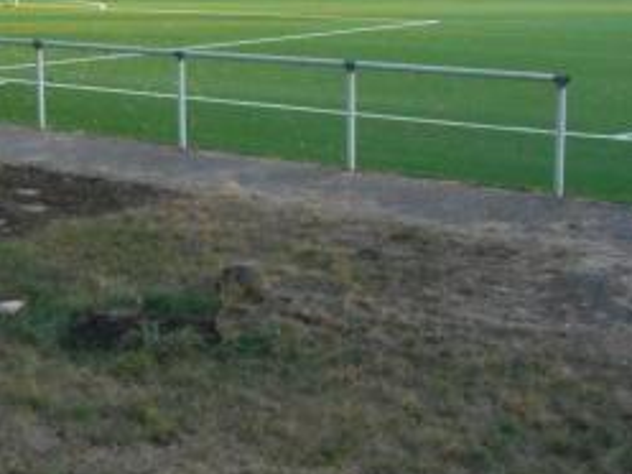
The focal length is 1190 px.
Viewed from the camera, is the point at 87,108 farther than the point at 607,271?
Yes

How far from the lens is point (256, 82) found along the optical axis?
17.7 meters

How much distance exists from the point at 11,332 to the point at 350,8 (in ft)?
106

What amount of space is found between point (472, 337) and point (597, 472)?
159cm

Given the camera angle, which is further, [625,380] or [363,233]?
[363,233]

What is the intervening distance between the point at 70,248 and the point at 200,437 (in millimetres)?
3169

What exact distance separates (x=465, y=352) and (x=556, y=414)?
2.73 ft

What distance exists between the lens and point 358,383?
550 cm

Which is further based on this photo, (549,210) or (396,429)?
(549,210)

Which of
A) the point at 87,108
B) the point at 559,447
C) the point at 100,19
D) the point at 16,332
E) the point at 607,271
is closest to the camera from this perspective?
the point at 559,447

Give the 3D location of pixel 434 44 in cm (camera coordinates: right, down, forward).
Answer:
(241, -391, 2401)

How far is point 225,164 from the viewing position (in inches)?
425

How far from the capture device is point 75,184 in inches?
388

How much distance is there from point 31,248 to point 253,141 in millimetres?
5211

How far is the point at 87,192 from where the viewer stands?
377 inches

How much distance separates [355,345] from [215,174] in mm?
4561

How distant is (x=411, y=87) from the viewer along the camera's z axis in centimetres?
1700

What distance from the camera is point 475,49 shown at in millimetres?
23047

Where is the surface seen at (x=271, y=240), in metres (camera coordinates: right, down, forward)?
(-0.30, 0.02, 8.03)

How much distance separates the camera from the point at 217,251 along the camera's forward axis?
7749 millimetres

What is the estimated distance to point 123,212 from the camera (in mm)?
8797

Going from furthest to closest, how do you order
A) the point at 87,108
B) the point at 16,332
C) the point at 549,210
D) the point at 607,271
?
the point at 87,108, the point at 549,210, the point at 607,271, the point at 16,332

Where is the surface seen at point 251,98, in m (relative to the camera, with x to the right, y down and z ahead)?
(-0.88, -1.88, 16.03)
